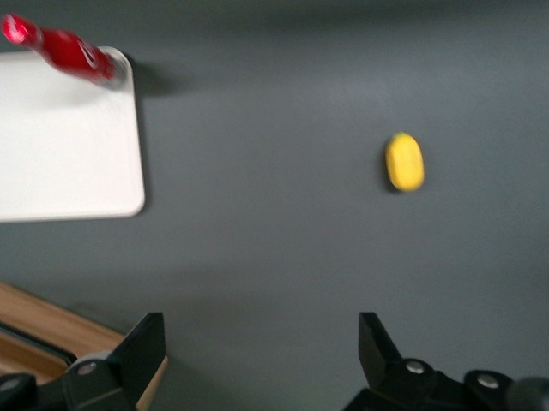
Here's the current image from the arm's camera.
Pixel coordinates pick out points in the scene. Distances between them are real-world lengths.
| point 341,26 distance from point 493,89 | 10.3 inches |
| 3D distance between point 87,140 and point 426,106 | 21.8 inches |
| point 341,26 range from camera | 20.1 inches |
